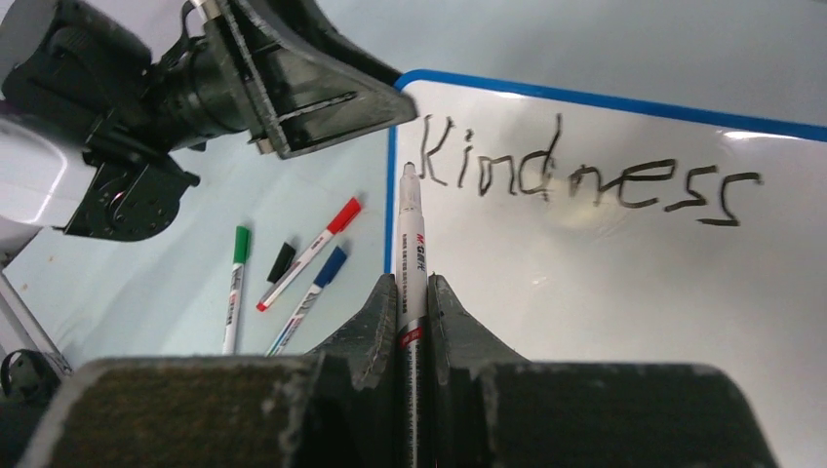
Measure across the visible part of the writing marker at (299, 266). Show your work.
Real span ~ 14.1 cm
Endpoints: (260, 310), (358, 202)
Span in pixels = sqrt((358 - 260)**2 + (310 - 202)**2) = 146 px
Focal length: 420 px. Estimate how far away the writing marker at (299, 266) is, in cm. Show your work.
Distance = focal length * real span / span in pixels = 420 * 14.1 / 146 = 40.6 cm
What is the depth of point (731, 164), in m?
0.19
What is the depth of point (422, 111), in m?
0.24
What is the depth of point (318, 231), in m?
0.43
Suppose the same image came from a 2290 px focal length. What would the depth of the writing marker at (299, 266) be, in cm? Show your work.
Distance = focal length * real span / span in pixels = 2290 * 14.1 / 146 = 221.2 cm
